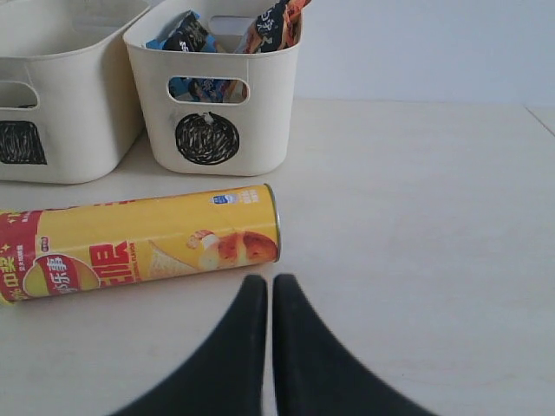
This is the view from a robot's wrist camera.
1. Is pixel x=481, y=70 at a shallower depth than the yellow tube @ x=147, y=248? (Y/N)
N.
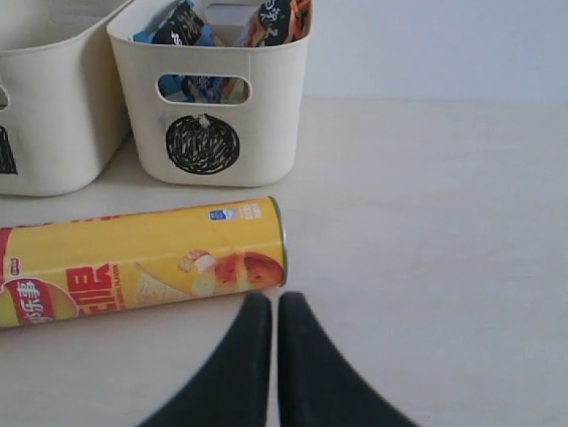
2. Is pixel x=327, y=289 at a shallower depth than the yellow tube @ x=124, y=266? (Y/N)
N.
